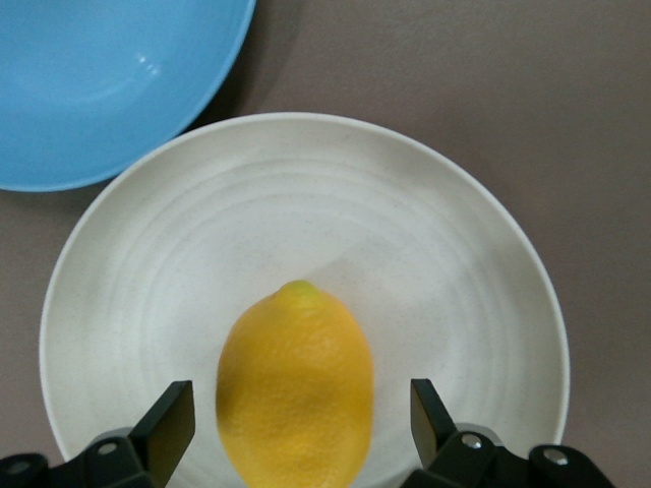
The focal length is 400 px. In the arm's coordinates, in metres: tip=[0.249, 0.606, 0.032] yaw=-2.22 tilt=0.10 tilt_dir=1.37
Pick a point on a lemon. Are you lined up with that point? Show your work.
Lemon: at (295, 390)
Going straight down, the gripper lands at: (302, 388)
Gap right in the picture: about 0.001 m
Gap up in the picture: about 0.013 m
Picture right, in the arm's axes = (cos(yaw), sin(yaw)) = (cos(-2.22), sin(-2.22)) = (-0.605, -0.797)
Picture up, in the arm's axes = (-sin(yaw), cos(yaw)) = (0.797, -0.605)
Move = gap right * picture right + gap up * picture up = 0.001 * (-0.605, -0.797) + 0.013 * (0.797, -0.605) = (0.010, -0.009) m
Goal = tip + move = (0.249, 0.606) + (0.010, -0.009) = (0.259, 0.597) m
Distance to move = sqrt(0.010^2 + (-0.009)^2) = 0.013 m
Lined up (within 0.02 m)? 0.013 < 0.02, so yes
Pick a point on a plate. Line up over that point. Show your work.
Plate: at (468, 276)
Going straight down, the gripper lands at: (302, 388)
Gap right in the picture: about 0.070 m
Gap up in the picture: about 0.045 m
Picture right, in the arm's axes = (cos(yaw), sin(yaw)) = (cos(-2.22), sin(-2.22)) = (-0.605, -0.797)
Picture up, in the arm's axes = (-sin(yaw), cos(yaw)) = (0.797, -0.605)
Move = gap right * picture right + gap up * picture up = 0.070 * (-0.605, -0.797) + 0.045 * (0.797, -0.605) = (-0.006, -0.083) m
Goal = tip + move = (0.249, 0.606) + (-0.006, -0.083) = (0.243, 0.523) m
Distance to move = sqrt((-0.006)^2 + (-0.083)^2) = 0.083 m
Lined up before moving (within 0.02 m)? 0.083 >= 0.02, so no
